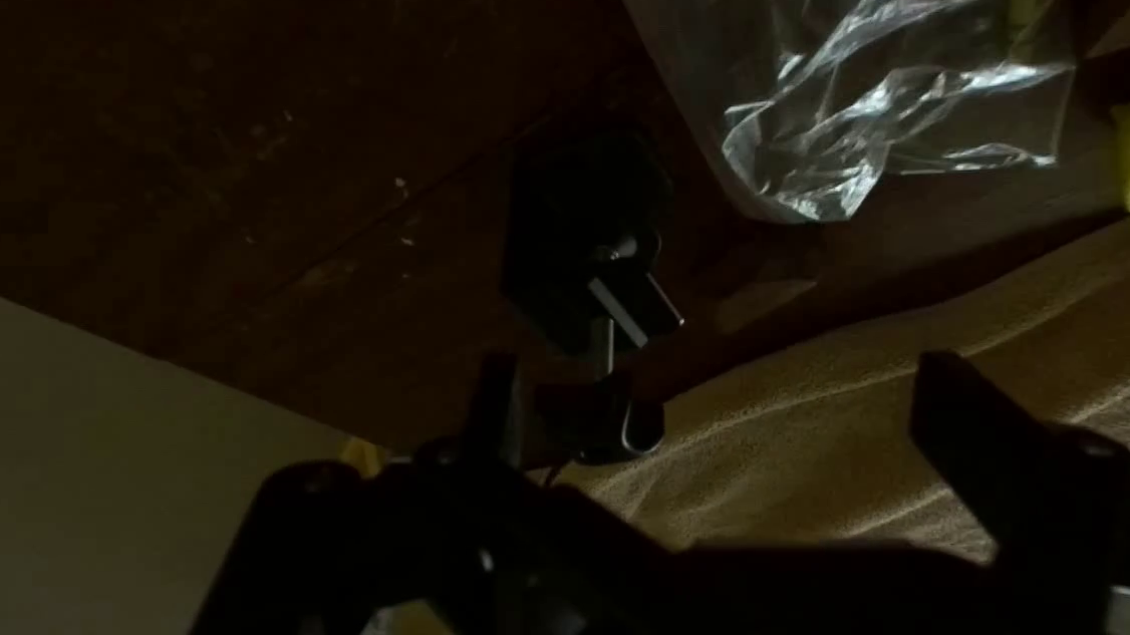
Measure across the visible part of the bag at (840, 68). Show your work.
True size ≈ 13.3 cm
Edge pixels: (657, 68), (1075, 68)
Size in pixels = 1075 − 657 = 418 px
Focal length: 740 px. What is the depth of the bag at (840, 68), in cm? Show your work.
Distance from the camera = focal length × true size / size in pixels = 740 × 13.3 / 418 = 23.5 cm
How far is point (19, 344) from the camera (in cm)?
122.1
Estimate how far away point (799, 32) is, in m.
0.21
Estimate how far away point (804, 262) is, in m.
0.32
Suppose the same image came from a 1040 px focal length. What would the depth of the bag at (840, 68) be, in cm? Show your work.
Distance from the camera = focal length × true size / size in pixels = 1040 × 13.3 / 418 = 33.1 cm
